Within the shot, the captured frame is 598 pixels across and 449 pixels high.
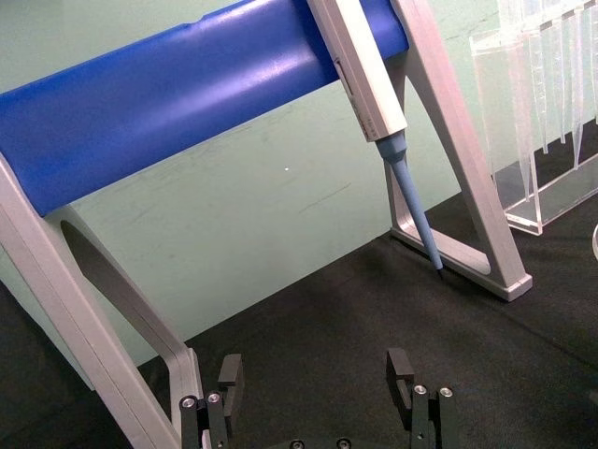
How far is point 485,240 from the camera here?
11.37 inches

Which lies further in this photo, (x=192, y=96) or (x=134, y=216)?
(x=134, y=216)

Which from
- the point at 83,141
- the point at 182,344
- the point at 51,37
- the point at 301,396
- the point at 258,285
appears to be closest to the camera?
the point at 83,141

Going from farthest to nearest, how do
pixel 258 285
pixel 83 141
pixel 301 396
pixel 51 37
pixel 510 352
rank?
pixel 258 285 > pixel 51 37 > pixel 301 396 > pixel 510 352 > pixel 83 141

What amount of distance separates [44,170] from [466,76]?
78.5 centimetres

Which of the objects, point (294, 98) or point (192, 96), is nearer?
point (192, 96)

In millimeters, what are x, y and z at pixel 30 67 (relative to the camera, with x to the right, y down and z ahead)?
(-383, -214, 517)

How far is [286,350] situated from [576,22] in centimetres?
40.3

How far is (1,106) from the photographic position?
0.669 ft

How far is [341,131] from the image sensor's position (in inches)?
27.87

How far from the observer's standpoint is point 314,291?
402mm

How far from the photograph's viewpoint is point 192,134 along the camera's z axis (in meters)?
0.239

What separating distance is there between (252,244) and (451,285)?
441 mm

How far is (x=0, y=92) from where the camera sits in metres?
0.514

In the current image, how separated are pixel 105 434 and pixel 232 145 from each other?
0.452 m

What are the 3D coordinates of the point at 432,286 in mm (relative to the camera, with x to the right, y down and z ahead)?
(122, 63, 339)

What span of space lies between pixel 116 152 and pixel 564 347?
0.317m

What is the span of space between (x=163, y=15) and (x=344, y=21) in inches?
17.73

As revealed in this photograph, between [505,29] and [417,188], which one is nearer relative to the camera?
[505,29]

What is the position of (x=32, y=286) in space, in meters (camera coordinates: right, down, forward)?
(-0.149, 0.038, 0.203)

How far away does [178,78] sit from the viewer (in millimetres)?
225

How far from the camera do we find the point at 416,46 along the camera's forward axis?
251mm

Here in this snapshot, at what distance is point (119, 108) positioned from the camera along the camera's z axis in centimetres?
22.0
